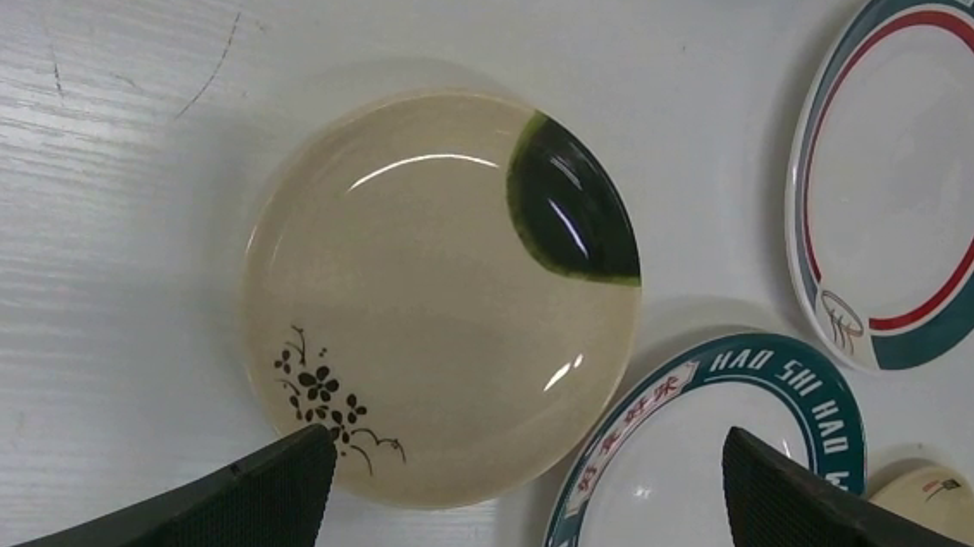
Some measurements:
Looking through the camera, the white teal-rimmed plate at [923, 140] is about 13.7 inches away.
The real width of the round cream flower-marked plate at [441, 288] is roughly 5.8 inches.
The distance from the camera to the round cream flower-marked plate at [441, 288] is 9.8 inches.
